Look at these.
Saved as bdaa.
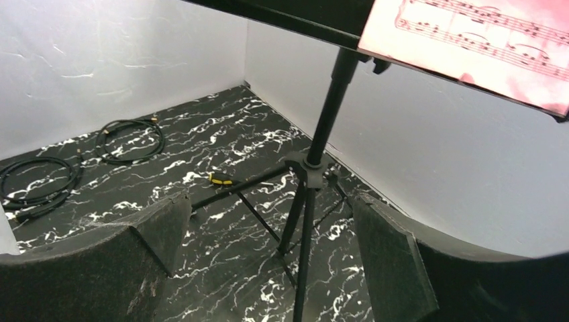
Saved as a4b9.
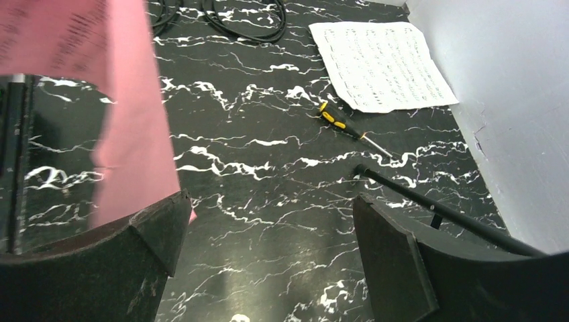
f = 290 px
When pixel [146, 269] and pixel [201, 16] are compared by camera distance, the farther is pixel [201, 16].
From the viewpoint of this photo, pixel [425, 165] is 51.8 cm away.
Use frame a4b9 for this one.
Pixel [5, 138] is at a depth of 32.1 cm.
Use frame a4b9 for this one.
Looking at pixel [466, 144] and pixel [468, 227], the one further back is pixel [466, 144].
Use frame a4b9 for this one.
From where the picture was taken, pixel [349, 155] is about 47.0 cm away.
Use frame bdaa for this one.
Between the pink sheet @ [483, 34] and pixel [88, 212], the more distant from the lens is pixel [88, 212].
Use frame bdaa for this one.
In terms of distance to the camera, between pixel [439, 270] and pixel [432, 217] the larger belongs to pixel [432, 217].
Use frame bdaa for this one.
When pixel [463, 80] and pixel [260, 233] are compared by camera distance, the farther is pixel [260, 233].
